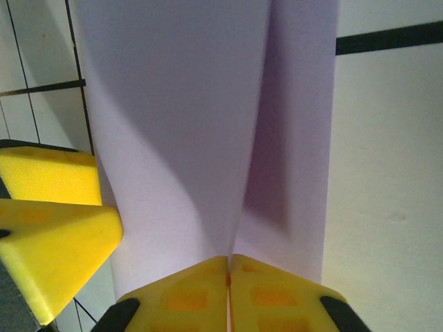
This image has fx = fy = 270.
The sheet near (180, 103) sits 102 mm from the camera.
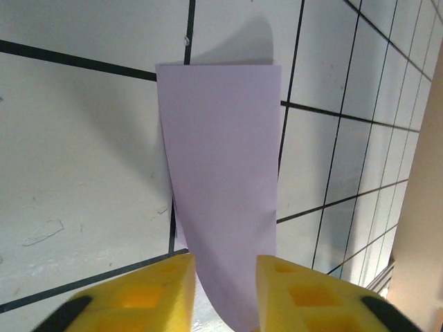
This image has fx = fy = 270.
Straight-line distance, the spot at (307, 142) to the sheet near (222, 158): 108 mm.
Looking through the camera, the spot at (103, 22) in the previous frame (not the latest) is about 119 mm away.
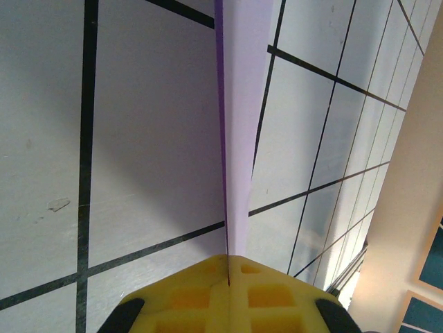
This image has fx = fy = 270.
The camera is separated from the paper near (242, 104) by 141 mm.
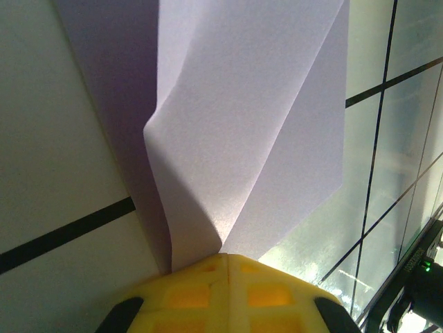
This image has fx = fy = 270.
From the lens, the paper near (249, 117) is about 84 mm away.
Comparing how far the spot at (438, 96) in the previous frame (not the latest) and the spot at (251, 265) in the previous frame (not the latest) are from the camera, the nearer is the spot at (251, 265) in the previous frame (not the latest).
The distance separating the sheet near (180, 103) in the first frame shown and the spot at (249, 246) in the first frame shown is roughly 58 mm.
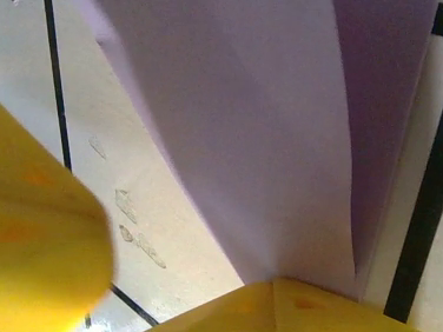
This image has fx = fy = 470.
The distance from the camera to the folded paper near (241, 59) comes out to 74 mm.
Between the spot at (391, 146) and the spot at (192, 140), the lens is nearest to the spot at (391, 146).
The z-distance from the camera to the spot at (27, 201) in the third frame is 81 mm.
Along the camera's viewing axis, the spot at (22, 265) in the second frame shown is 111 mm out.
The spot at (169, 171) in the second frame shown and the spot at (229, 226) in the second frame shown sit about 69 mm from each other.
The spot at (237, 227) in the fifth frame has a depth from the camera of 93 mm.
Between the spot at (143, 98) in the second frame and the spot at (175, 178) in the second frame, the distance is 47 mm.
